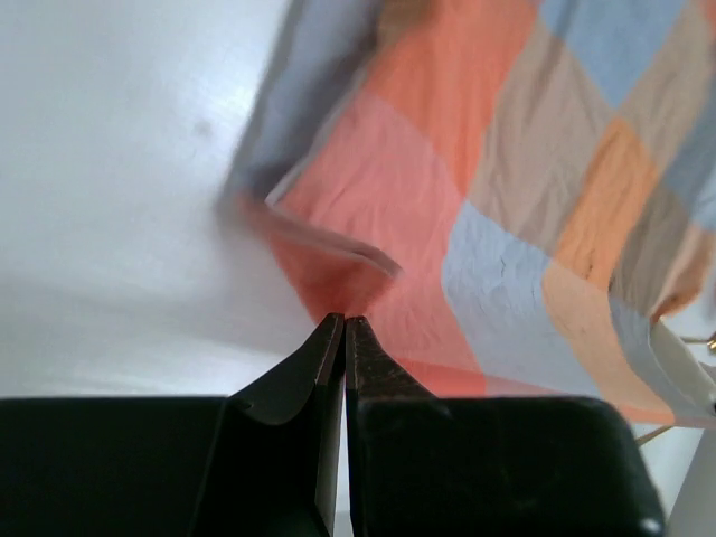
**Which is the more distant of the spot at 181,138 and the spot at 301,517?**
The spot at 181,138.

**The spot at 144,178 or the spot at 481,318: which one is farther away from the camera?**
The spot at 481,318.

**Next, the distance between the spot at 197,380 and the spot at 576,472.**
About 0.167 m.

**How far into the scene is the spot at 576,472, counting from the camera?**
About 0.030 m.

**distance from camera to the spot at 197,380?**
About 0.174 m.

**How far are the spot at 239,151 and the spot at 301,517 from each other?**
About 0.130 m.

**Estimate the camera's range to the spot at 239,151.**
About 0.161 m.

